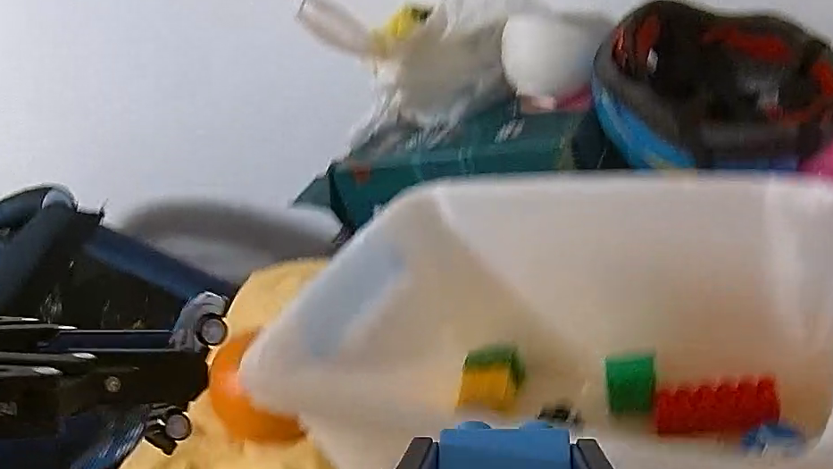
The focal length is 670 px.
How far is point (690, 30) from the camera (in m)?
0.600
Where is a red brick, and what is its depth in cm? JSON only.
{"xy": [718, 406], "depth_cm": 37.3}
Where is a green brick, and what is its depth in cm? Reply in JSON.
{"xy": [630, 381], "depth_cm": 39.2}
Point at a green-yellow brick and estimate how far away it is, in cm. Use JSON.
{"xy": [490, 375], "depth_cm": 44.3}
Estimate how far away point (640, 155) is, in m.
0.555
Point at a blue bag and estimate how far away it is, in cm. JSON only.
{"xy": [4, 272], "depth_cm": 57.1}
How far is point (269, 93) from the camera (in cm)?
86.7
